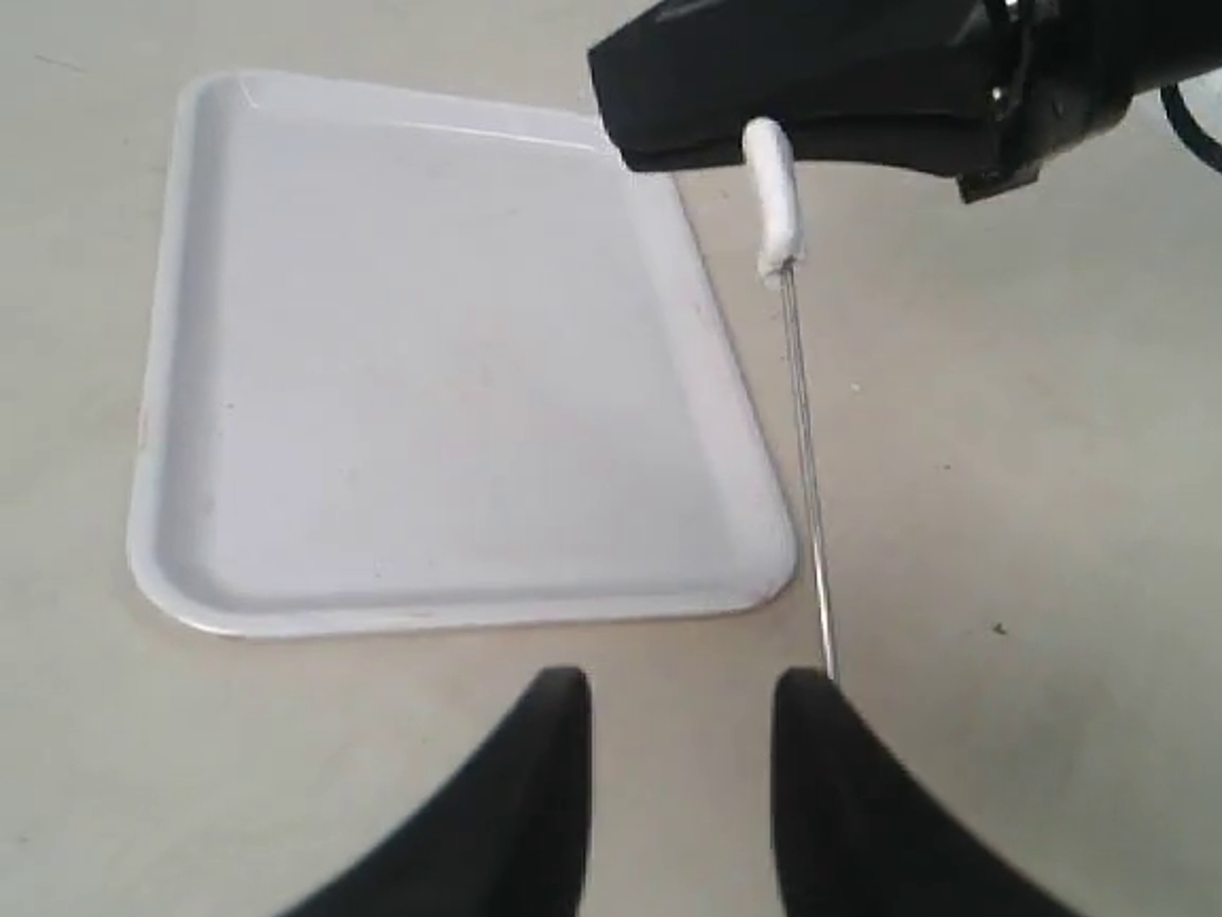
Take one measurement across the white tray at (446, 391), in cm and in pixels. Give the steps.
Actual size ≈ 19.6 cm
Edges: (152, 342), (749, 410)
Size in the image = √((749 - 152)² + (410 - 342)²) = 601 px
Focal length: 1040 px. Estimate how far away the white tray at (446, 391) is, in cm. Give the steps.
Depth = focal length × actual size / size in the image = 1040 × 19.6 / 601 = 33.9 cm
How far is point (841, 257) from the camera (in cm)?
47.6
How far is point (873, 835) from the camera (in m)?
0.082
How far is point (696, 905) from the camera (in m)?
0.268
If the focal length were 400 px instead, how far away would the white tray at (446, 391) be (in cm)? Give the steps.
Depth = focal length × actual size / size in the image = 400 × 19.6 / 601 = 13.0 cm
